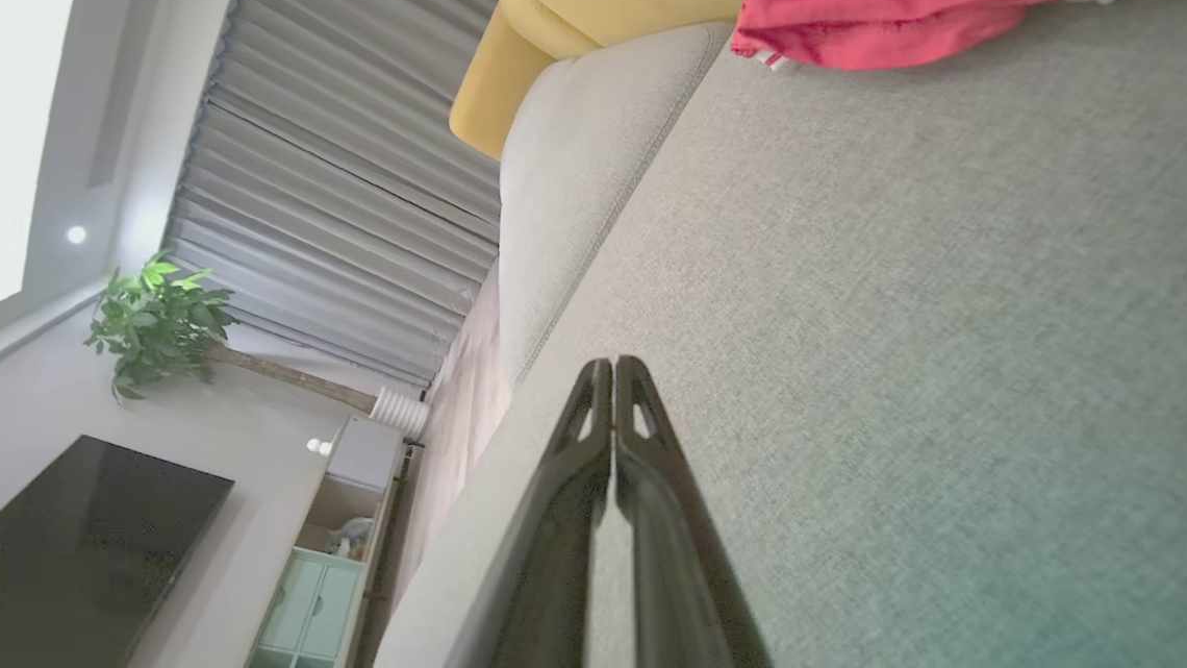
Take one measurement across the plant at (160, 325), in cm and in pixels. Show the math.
Real span ≈ 74.4 cm
Edges: (129, 399), (182, 273)
Apparent span = sqrt((182 - 129)^2 + (399 - 273)^2) = 137 px
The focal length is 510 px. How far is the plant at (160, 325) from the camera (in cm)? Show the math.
Depth = focal length * real span / apparent span = 510 * 74.4 / 137 = 277.0 cm
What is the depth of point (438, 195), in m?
3.513
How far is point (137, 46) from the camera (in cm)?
265.2
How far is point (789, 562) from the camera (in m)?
0.157
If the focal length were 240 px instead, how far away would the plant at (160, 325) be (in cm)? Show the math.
Depth = focal length * real span / apparent span = 240 * 74.4 / 137 = 130.3 cm
